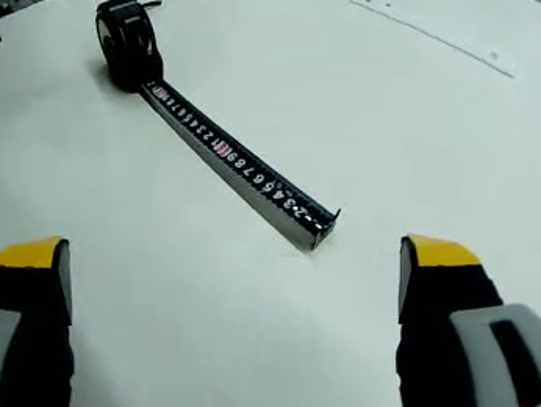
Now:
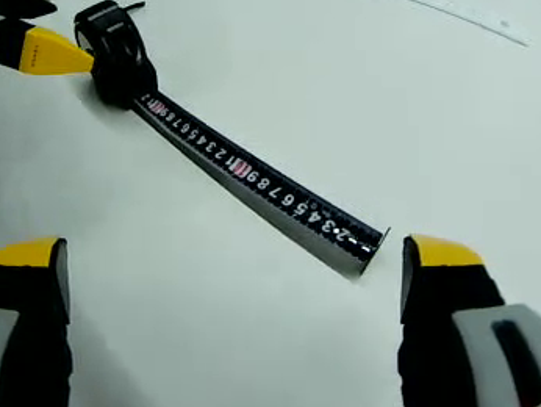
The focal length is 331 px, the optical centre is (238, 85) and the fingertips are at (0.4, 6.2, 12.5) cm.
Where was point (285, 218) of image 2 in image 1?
[254, 194]
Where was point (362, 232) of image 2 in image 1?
[317, 212]
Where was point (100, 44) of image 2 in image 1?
[118, 33]
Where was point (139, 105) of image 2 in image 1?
[145, 90]
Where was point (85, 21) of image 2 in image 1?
[106, 11]
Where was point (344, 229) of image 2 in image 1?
[302, 207]
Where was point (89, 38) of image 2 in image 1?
[109, 26]
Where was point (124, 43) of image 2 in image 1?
[138, 34]
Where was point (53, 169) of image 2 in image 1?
[62, 139]
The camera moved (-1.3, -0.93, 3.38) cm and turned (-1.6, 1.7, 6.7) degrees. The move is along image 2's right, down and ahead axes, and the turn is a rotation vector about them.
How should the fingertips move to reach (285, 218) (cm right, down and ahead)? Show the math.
Match in image 1: (254, 194)
Lens distortion: too large to triangulate
Depth by eye ≈ 18.1 cm
Right of the camera ≈ 2.7 cm
Down from the camera ≈ 7.8 cm
Offset = (right, down, depth) - fingertips = (2.7, 7.8, 18.1) - (0.4, 6.2, 12.5) = (2.3, 1.6, 5.6) cm
Between the fingers? no
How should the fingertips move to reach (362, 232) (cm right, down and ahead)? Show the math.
Match in image 1: (317, 212)
Lens distortion: too large to triangulate
Depth by eye ≈ 16.1 cm
Right of the camera ≈ 6.9 cm
Down from the camera ≈ 8.1 cm
Offset = (right, down, depth) - fingertips = (6.9, 8.1, 16.1) - (0.4, 6.2, 12.5) = (6.5, 1.9, 3.6) cm
Between the fingers? no
